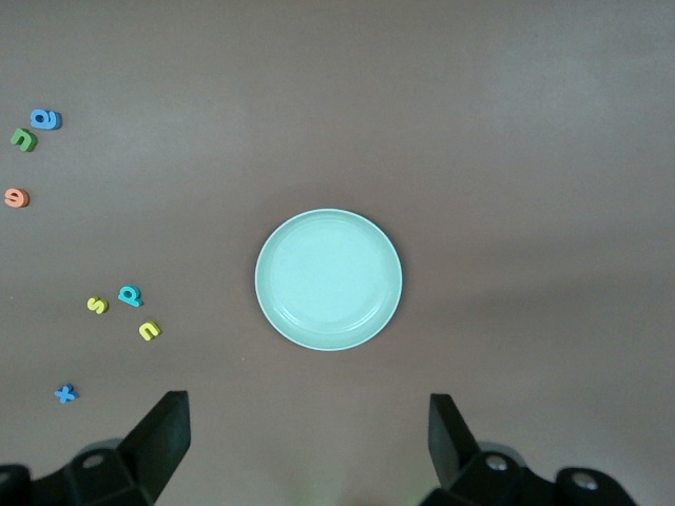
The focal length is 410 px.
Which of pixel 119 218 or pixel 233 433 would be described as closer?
pixel 119 218

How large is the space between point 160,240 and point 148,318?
0.391 feet

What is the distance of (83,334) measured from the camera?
600 millimetres

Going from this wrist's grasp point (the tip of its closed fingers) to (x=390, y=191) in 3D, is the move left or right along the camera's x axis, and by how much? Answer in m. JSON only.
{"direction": "right", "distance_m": 0.079}

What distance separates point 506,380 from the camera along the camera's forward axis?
59.7cm

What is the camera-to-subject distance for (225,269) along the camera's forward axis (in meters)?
0.575

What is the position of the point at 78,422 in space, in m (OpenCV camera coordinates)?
(-0.407, 0.261, 0.630)

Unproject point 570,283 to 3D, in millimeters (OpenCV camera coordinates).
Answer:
(321, 40, 567)

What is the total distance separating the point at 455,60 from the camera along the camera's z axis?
51.2 cm

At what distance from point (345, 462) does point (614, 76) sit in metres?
0.656

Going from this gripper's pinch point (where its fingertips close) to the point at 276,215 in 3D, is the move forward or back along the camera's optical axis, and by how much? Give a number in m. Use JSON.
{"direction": "forward", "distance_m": 0.394}

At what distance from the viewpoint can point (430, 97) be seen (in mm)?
522

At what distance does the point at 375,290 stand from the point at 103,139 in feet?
1.376

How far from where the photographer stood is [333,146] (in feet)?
1.762

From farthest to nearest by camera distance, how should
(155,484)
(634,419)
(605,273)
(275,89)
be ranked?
(634,419)
(605,273)
(275,89)
(155,484)

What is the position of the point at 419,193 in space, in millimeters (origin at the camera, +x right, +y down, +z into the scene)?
(106, -82, 547)

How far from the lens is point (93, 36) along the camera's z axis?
51.5 centimetres

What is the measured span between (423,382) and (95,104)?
0.593 m

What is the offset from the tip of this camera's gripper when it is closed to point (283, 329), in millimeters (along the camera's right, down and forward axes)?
(-69, 45, 406)

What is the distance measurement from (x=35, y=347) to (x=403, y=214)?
578 mm

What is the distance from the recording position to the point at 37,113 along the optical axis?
0.530 meters

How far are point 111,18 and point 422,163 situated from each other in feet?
1.435

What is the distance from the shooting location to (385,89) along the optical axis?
0.521m

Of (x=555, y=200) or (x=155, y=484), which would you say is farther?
(x=555, y=200)

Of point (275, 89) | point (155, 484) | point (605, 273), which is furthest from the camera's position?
point (605, 273)

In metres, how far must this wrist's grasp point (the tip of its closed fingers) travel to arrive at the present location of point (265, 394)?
0.485

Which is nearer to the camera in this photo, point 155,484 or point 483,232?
point 155,484
